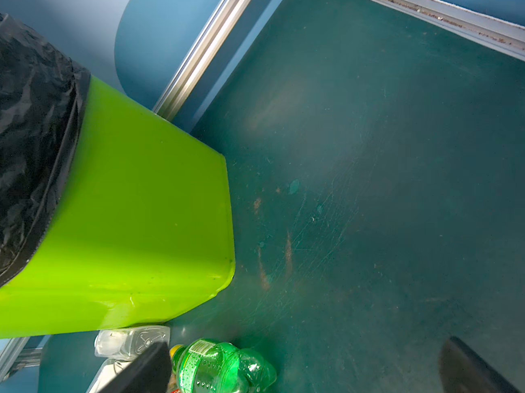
Aligning the TCP with the crushed green bottle requires a shift to the left.
Looking through the wrist camera, the vertical separation between the gripper's forward line and the crushed green bottle is nineteen centimetres down.
The bin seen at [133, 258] is positioned to the gripper's left.
